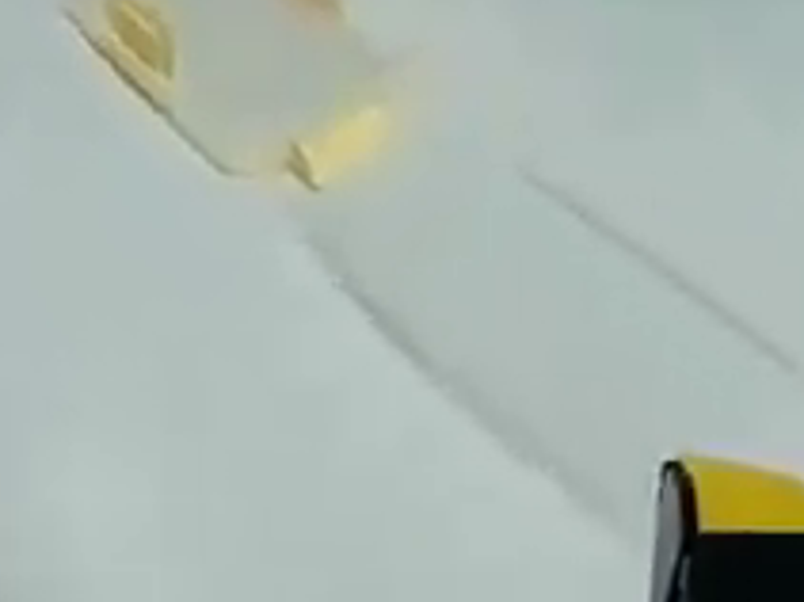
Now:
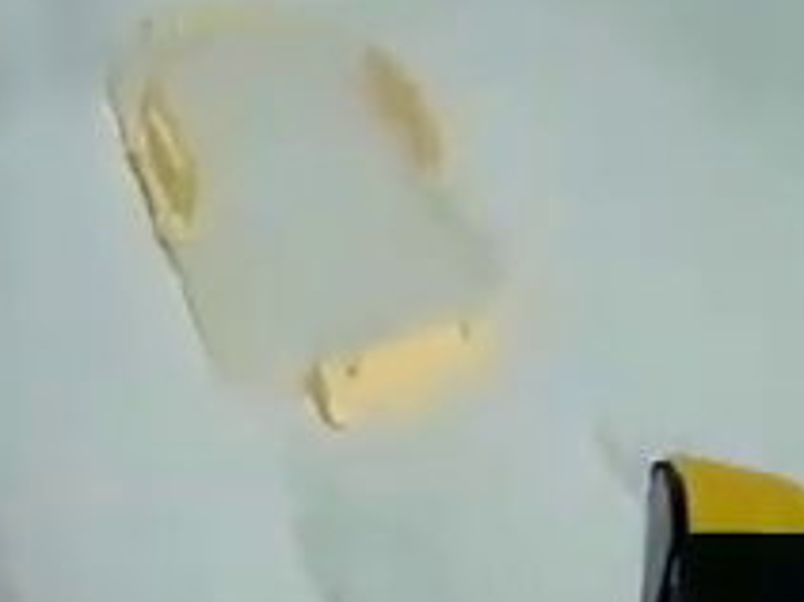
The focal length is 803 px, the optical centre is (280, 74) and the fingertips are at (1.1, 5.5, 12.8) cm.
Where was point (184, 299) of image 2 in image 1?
[175, 130]
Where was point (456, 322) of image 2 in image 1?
[388, 108]
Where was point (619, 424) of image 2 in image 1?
[536, 164]
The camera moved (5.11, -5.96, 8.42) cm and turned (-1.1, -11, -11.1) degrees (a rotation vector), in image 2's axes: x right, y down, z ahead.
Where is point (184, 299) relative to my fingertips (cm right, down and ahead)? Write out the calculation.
Same point in image 1: (175, 130)
Lens distortion: small
Without the rotation = (175, 130) rotated by (1.1, 11, 11.1) degrees = (322, 108)
Shift in y = 108 - 299 = -191 px
Pixels from centre = 108 - 74 = 34 px
Depth = (focal length * move down - pixels from centre * move ahead) / shift = (803 * (-5.96) - 34 * 8.42) / (-191) = (-4785.88 - 286.28) / (-191) = -5072.16 / (-191) = 26.6 cm
Right of the camera ≈ -3.3 cm
Down from the camera ≈ 7.7 cm
Offset = (right, down, depth) - fingertips = (-3.3, 7.7, 26.6) - (1.1, 5.5, 12.8) = (-4.4, 2.2, 13.8) cm
Would the fingertips close on that exact spot? no
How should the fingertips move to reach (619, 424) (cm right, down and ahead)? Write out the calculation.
Same point in image 1: (536, 164)
Lens distortion: too large to triangulate
Estimated depth ≈ 23.2 cm
Right of the camera ≈ 11.2 cm
Down from the camera ≈ 11.6 cm
Offset = (right, down, depth) - fingertips = (11.2, 11.6, 23.2) - (1.1, 5.5, 12.8) = (10.1, 6.1, 10.4) cm
Would the fingertips close on that exact spot? no
